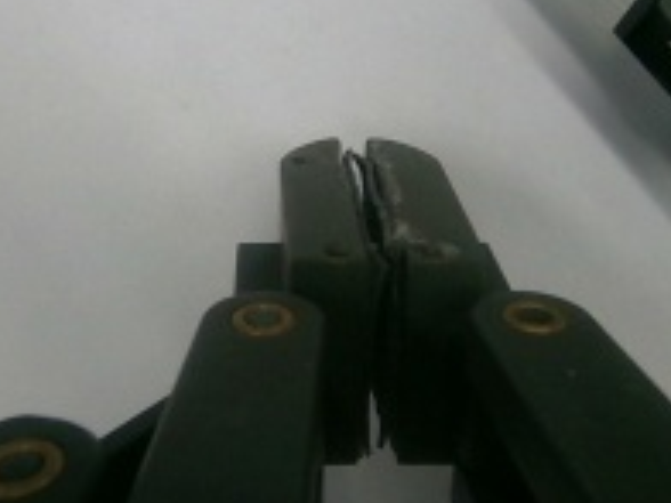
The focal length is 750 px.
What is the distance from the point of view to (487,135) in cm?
11.5

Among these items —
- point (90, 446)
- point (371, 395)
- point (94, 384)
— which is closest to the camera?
point (90, 446)

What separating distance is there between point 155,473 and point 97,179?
0.231 feet

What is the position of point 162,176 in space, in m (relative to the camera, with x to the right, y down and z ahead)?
(-0.027, -0.012, 0.115)

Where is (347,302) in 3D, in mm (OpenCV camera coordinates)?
(1, 5, 80)

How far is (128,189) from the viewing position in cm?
11.5

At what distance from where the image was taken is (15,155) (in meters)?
0.117

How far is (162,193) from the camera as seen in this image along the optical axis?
4.53 inches

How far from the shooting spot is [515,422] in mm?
66

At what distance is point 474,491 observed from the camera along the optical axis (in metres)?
0.078

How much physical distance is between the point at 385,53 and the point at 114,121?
1.75 inches

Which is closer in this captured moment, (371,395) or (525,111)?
(371,395)

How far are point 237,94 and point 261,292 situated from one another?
0.158 feet

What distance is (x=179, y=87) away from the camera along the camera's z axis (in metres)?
0.117

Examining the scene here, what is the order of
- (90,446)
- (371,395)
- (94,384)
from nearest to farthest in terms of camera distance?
(90,446) → (371,395) → (94,384)

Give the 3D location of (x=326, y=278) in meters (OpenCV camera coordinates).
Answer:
(-0.001, 0.003, 0.080)

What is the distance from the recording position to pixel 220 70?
0.117m

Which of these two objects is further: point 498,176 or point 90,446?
point 498,176

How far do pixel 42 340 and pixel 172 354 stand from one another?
2.1cm

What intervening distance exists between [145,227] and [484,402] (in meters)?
0.064

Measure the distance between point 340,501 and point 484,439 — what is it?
0.039 m

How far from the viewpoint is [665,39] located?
0.328ft
